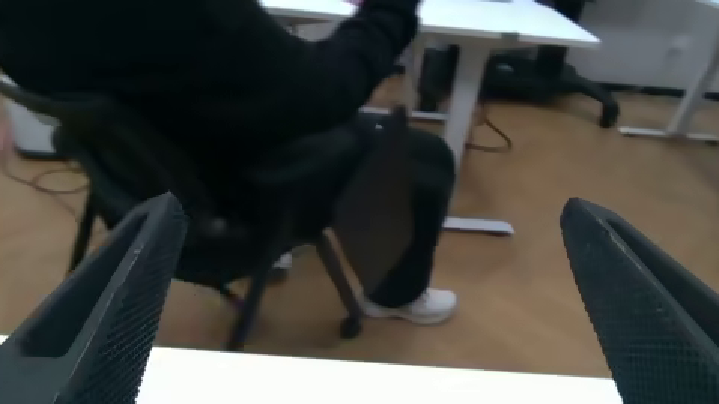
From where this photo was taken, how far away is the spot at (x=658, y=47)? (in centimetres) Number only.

308.3

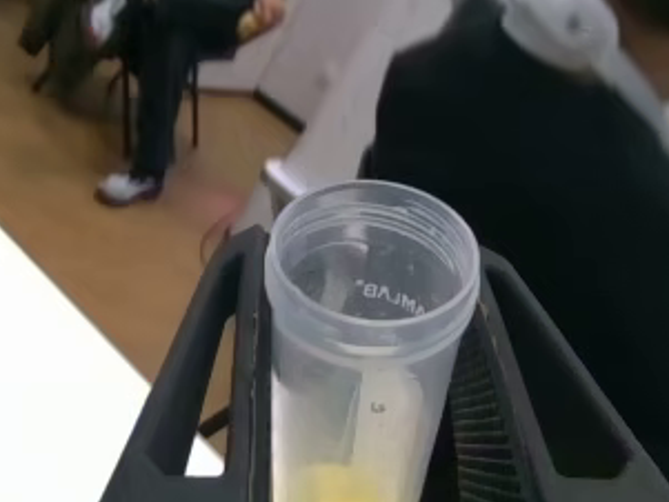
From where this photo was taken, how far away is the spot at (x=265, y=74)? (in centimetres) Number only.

365.0

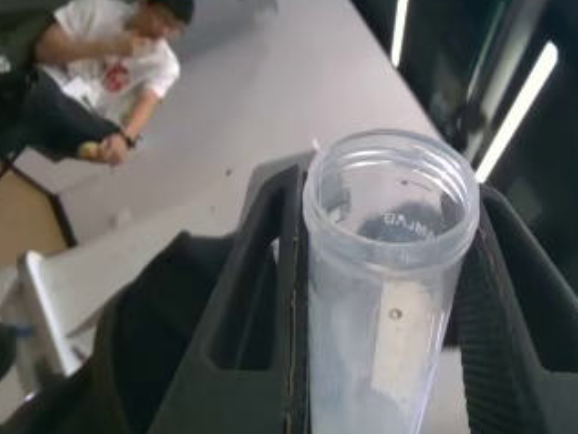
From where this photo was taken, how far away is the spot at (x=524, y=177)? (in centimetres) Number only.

591.2

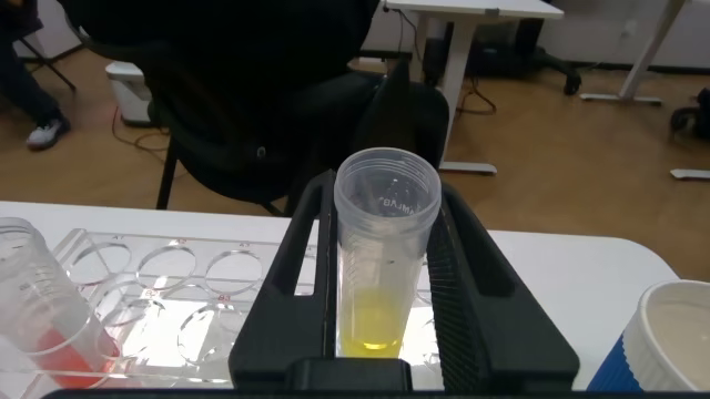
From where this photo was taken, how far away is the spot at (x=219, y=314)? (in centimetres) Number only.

23.8

